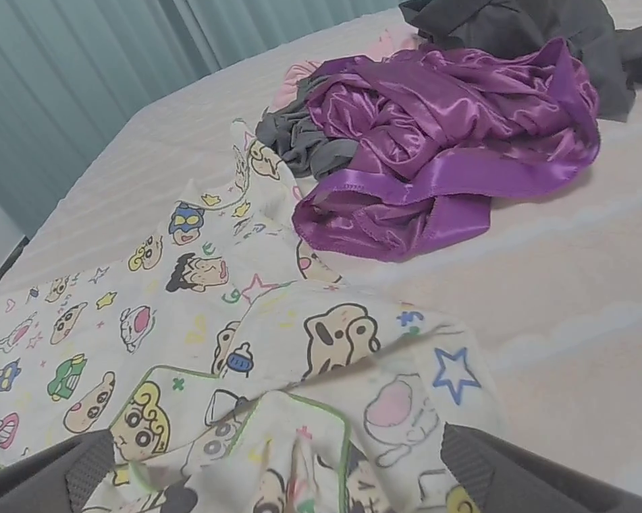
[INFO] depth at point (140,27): 119.2 centimetres.
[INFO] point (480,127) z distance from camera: 24.2 centimetres.
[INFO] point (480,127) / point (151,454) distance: 30.4 centimetres.
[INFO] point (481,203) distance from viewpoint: 22.9 centimetres.
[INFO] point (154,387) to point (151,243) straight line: 18.0 centimetres.
